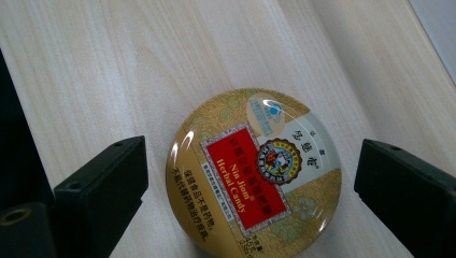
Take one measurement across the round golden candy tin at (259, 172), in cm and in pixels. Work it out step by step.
Physical span ≈ 6.9 cm
Endpoints: (166, 172), (339, 172)
Apparent span = 339 - 166 = 173 px
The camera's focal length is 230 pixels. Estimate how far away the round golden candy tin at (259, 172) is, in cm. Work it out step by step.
Distance from the camera = focal length × physical span / apparent span = 230 × 6.9 / 173 = 9.2 cm
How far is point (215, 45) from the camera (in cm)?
12.2
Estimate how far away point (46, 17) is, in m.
0.12
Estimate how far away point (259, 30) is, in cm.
12.3
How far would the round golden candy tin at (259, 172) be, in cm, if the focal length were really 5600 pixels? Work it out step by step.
Distance from the camera = focal length × physical span / apparent span = 5600 × 6.9 / 173 = 223.4 cm
